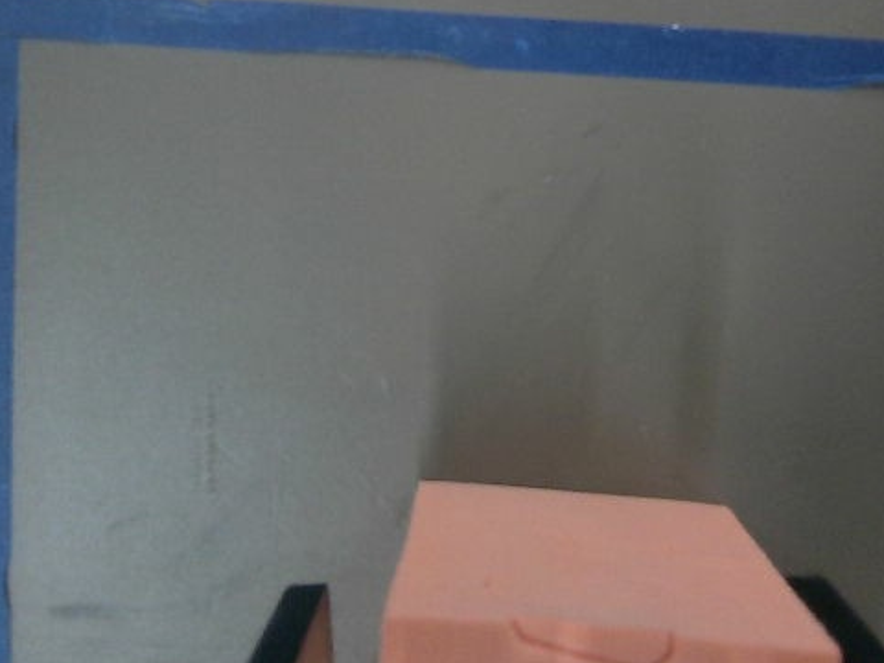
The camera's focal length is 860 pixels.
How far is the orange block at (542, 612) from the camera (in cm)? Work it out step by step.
Actual size ≈ 6.1 cm
Edges: (385, 612), (807, 612)
Apparent size = 807 − 385 = 422 px
Distance = focal length × actual size / apparent size = 860 × 6.1 / 422 = 12.4 cm
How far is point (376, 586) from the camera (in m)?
0.175
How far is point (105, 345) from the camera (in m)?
0.170
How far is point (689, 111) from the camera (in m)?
0.163
